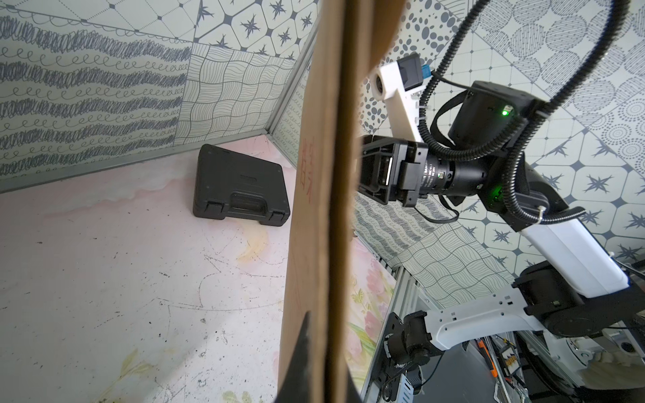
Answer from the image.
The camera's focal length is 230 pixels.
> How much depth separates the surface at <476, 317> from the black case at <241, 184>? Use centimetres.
14.0 centimetres.
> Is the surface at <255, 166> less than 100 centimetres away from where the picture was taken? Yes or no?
Yes.
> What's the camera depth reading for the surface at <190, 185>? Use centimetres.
57.0 centimetres.
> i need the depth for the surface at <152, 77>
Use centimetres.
45.8 centimetres.
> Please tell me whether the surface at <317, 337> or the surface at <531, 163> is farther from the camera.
The surface at <531, 163>.
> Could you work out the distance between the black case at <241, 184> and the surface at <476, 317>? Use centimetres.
57.2 centimetres.
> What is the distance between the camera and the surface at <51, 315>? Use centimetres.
32.3 centimetres.
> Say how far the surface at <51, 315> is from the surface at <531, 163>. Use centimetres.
98.6 centimetres.
